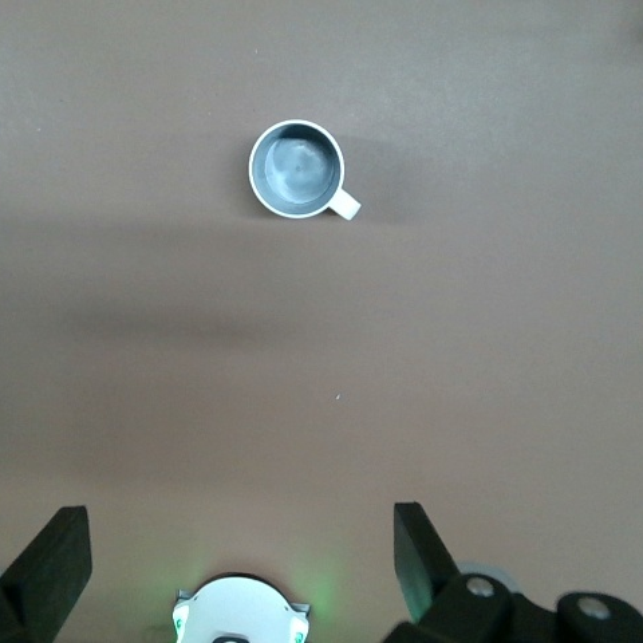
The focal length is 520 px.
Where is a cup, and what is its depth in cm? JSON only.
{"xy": [296, 160], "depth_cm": 52.6}
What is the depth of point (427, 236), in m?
0.543
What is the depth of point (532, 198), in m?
0.524
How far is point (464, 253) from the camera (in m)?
0.546
